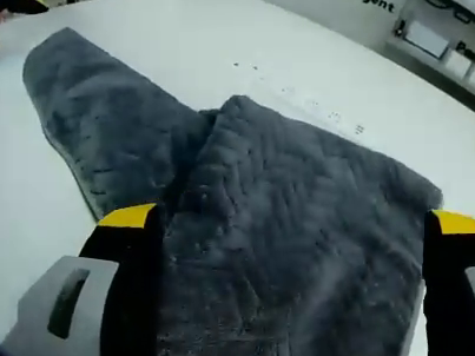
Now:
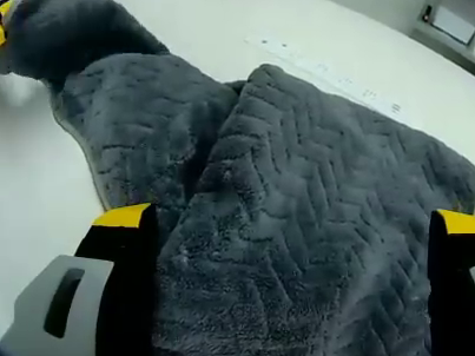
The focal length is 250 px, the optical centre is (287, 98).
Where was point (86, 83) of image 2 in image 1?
[74, 106]
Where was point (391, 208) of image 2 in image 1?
[350, 224]
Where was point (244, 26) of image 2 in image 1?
[218, 47]
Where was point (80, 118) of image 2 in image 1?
[69, 137]
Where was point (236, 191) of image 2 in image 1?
[211, 211]
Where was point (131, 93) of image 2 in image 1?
[117, 122]
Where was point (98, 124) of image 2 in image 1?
[88, 148]
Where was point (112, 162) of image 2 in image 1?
[104, 185]
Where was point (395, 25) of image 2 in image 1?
[367, 41]
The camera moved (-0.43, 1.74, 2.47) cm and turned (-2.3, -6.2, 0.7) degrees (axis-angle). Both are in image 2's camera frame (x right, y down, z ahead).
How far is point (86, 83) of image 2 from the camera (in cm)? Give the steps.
Same point in image 1: (74, 106)
Lens distortion: too large to triangulate
Depth by eye ≈ 15.6 cm
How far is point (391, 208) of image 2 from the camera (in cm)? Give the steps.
Same point in image 1: (350, 224)
Lens distortion: too large to triangulate
Depth by eye ≈ 17.5 cm
